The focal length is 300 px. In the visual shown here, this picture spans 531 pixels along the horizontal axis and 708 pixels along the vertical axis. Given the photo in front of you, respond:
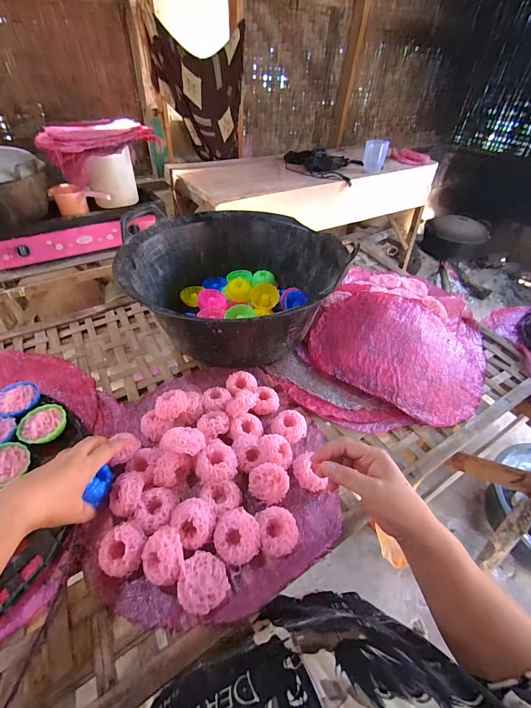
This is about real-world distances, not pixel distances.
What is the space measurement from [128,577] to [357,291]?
0.681 m

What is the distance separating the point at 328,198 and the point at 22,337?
1.623 meters

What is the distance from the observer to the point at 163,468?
387mm

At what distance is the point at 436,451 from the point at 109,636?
1.529ft

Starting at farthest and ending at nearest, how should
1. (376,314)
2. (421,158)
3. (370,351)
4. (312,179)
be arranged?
1. (421,158)
2. (312,179)
3. (376,314)
4. (370,351)

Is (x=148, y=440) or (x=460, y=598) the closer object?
(x=460, y=598)

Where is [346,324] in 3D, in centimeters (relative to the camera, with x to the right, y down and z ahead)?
(17.3, -6.4, 65.0)

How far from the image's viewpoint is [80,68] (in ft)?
4.715

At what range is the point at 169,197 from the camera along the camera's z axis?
1847mm

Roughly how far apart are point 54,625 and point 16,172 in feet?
4.595

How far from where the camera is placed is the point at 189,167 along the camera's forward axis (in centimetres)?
164.8

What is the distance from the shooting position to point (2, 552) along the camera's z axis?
253 millimetres

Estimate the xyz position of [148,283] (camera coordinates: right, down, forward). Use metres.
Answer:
(-0.234, -0.140, 0.603)

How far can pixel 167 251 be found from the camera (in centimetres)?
66.1

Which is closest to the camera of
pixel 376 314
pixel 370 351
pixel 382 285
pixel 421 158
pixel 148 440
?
pixel 148 440

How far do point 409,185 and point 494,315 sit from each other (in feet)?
4.449

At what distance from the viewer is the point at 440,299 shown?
0.715 m

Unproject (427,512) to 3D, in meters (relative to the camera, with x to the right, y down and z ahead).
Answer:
(0.160, 0.157, 0.299)

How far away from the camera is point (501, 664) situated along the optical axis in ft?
0.906

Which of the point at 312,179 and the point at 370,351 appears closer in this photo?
the point at 370,351

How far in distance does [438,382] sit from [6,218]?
153.8 cm

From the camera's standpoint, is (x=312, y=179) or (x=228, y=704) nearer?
(x=228, y=704)

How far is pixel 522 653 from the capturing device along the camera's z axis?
274 millimetres
